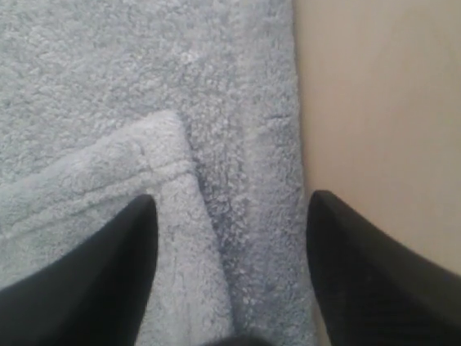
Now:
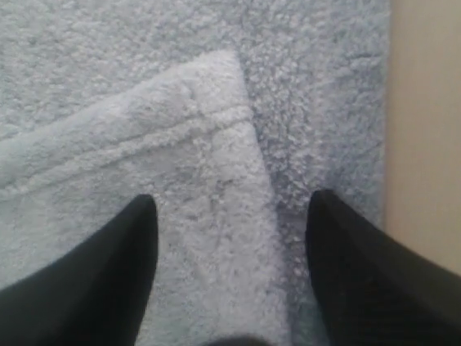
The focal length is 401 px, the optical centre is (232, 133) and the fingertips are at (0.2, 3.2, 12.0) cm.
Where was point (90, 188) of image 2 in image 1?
[64, 233]
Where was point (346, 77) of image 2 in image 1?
[265, 134]
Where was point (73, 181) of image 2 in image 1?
[49, 228]
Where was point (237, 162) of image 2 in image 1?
[181, 210]
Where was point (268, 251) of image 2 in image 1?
[211, 286]
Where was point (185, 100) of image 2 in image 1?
[136, 155]
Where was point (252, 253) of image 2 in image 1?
[199, 289]
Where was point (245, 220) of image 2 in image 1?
[191, 260]
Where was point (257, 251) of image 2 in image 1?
[202, 287]
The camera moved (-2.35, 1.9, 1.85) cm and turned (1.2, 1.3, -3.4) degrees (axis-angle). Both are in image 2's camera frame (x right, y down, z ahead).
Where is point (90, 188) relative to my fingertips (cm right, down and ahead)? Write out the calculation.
In image 1: (64, 233)
Lens distortion: small
With the camera's turn undone = (64, 233) rotated by (-1.2, -1.3, 3.4) degrees = (46, 232)
Disparity in x = 46 − 90 = -44 px
Pixels from centre = 46 − 232 = -186 px
Depth = (focal length × move right − pixels from centre × move ahead) / disparity = (401 × (-2.35) − (-186) × 1.85) / (-44) = (-942.35 − (-344.1)) / (-44) = -598.25 / (-44) = 13.6 cm
Right of the camera = (x − centre x) × depth / focal length = (90 − 232) × 13.6 / 401 = -4.8 cm
Down from the camera = (y − centre y) × depth / focal length = (188 − 133) × 13.6 / 401 = 1.9 cm
From the fingertips = (right, down, depth) − fingertips = (-4.8, 1.9, 13.6) − (0.2, 3.2, 12.0) = (-5.0, -1.3, 1.6) cm
Is that point where the fingertips would close? no
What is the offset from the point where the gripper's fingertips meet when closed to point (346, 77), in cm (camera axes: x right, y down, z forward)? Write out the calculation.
In image 1: (265, 134)
Lens distortion: small
With the camera's turn undone = (265, 134) rotated by (-1.2, -1.3, 3.4) degrees = (256, 144)
Disparity in x = 256 − 346 = -90 px
Pixels from centre = 256 − 232 = 24 px
Depth = (focal length × move right − pixels from centre × move ahead) / disparity = (401 × (-2.35) − 24 × 1.85) / (-90) = (-942.35 − 44.4) / (-90) = -986.75 / (-90) = 11.0 cm
Right of the camera = (x − centre x) × depth / focal length = (346 − 232) × 11.0 / 401 = 3.1 cm
Down from the camera = (y − centre y) × depth / focal length = (77 − 133) × 11.0 / 401 = -1.5 cm
From the fingertips = (right, down, depth) − fingertips = (3.1, -1.5, 11.0) − (0.2, 3.2, 12.0) = (2.9, -4.7, -1.0) cm
Is that point where the fingertips would close? no
